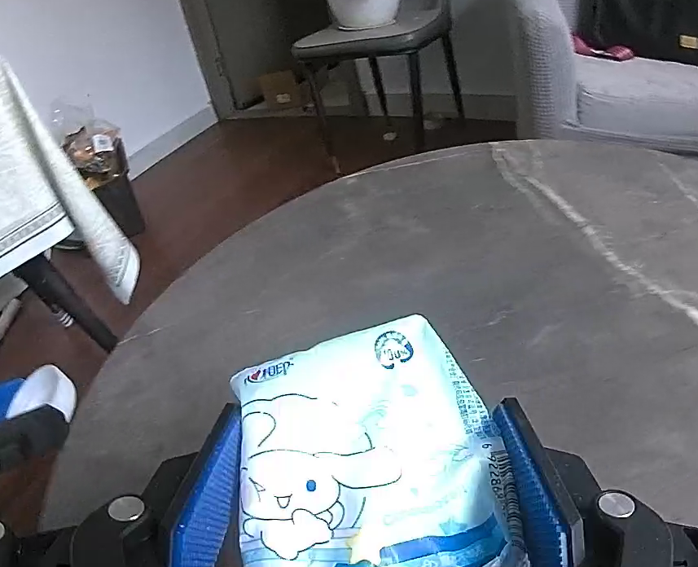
Input: Let me know the depth of the spot at x=479, y=432. Use cm.
Output: approximately 10.7 cm
Input: Depth-wise, which is further back, the spot at x=4, y=265 or the spot at x=246, y=97?
Output: the spot at x=246, y=97
Input: Depth reading at the spot at x=83, y=419, in cm?
Output: approximately 23.5 cm
Input: What depth would a depth sensor at the camera report for the spot at x=310, y=372, in cm?
Output: approximately 12.1 cm
